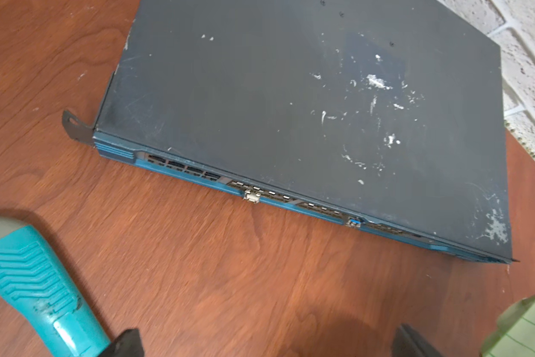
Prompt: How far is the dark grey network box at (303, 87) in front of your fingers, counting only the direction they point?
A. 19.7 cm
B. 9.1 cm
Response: A. 19.7 cm

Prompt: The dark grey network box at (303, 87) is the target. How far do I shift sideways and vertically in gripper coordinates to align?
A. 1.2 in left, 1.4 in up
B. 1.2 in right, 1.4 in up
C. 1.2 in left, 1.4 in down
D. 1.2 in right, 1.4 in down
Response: B. 1.2 in right, 1.4 in up

